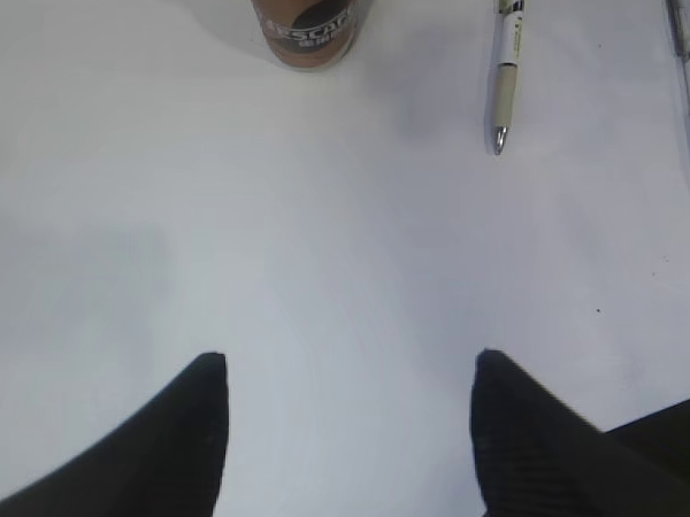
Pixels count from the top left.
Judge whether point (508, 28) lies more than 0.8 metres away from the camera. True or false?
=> False.
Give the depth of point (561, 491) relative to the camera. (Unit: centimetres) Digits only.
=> 7.8
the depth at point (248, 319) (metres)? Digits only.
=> 0.349
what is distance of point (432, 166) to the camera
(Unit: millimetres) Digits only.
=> 352
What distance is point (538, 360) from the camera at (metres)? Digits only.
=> 0.349
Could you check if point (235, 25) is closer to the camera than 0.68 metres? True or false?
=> True.
